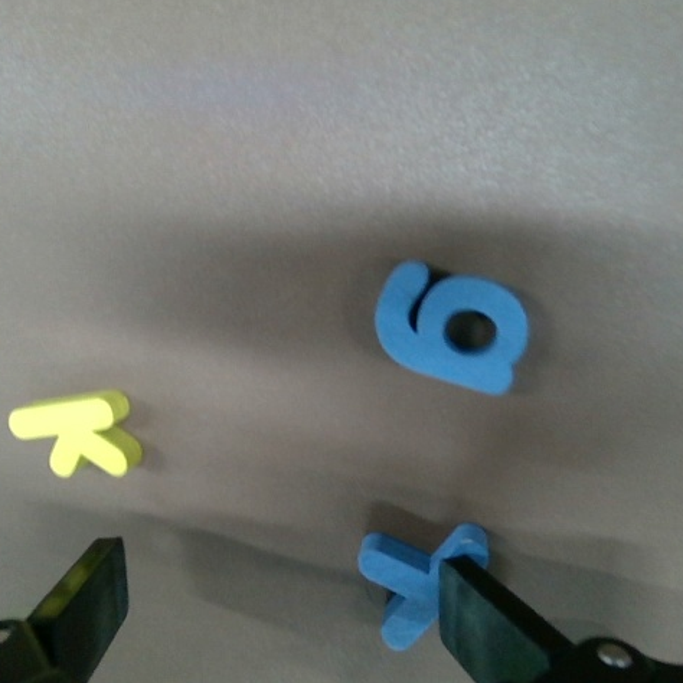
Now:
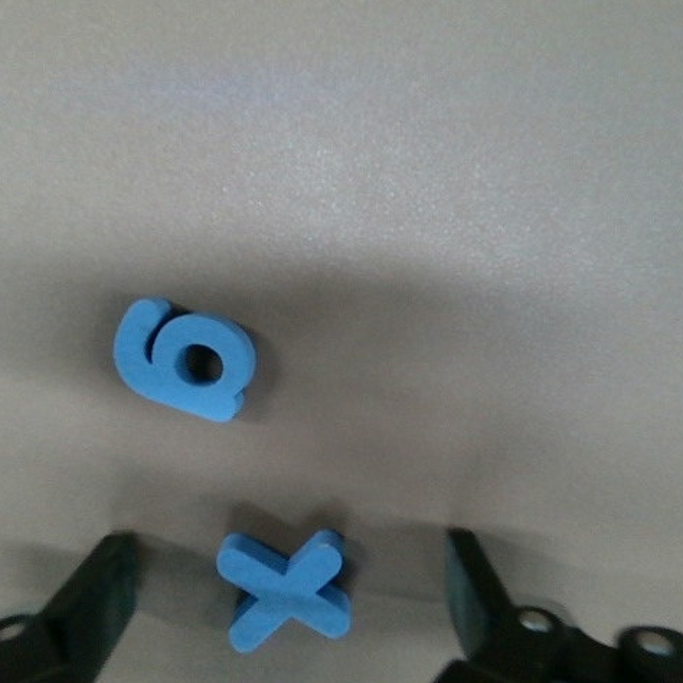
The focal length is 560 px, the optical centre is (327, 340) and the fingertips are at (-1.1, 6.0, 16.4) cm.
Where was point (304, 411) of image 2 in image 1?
[582, 382]
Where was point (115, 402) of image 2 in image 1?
[369, 376]
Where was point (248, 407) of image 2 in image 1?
[520, 378]
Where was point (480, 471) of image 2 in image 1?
out of view
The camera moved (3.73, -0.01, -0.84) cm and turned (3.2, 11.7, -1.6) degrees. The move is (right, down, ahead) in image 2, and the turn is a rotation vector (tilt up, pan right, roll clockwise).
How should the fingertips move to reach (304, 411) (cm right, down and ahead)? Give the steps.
In image 1: (582, 382)
Lens distortion: small
Corrected for the turn = (582, 382) rotated by (-3.2, -11.7, 1.6) degrees = (454, 415)
Shift in x = 454 - 304 = 150 px
Pixels from centre = 454 - 327 = 127 px
Depth = (focal length · move right - pixels from centre · move ahead) / shift = (560 · 3.73 - 127 · (-0.84)) / 150 = (2088.8 - (-106.68)) / 150 = 2195.48 / 150 = 14.6 cm
Right of the camera = (x - centre x) · depth / focal length = (304 - 327) · 14.6 / 560 = -0.6 cm
Down from the camera = (y - centre y) · depth / focal length = (411 - 340) · 14.6 / 560 = 1.9 cm
Offset = (right, down, depth) - fingertips = (-0.6, 1.9, 14.6) - (-1.1, 6.0, 16.4) = (0.5, -4.1, -1.8) cm
If I closed now, would that point be between the fingertips? no
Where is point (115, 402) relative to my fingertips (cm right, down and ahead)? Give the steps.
In image 1: (369, 376)
Lens distortion: small
Corrected for the turn = (369, 376) rotated by (-3.2, -11.7, 1.6) degrees = (253, 408)
Shift in x = 253 - 115 = 138 px
Pixels from centre = 253 - 327 = -74 px
Depth = (focal length · move right - pixels from centre · move ahead) / shift = (560 · 3.73 - (-74) · (-0.84)) / 138 = (2088.8 - 62.16) / 138 = 2026.64 / 138 = 14.7 cm
Right of the camera = (x - centre x) · depth / focal length = (115 - 327) · 14.7 / 560 = -5.6 cm
Down from the camera = (y - centre y) · depth / focal length = (402 - 340) · 14.7 / 560 = 1.6 cm
Offset = (right, down, depth) - fingertips = (-5.6, 1.6, 14.7) - (-1.1, 6.0, 16.4) = (-4.5, -4.4, -1.7) cm
If I closed now, would that point be between the fingertips? no
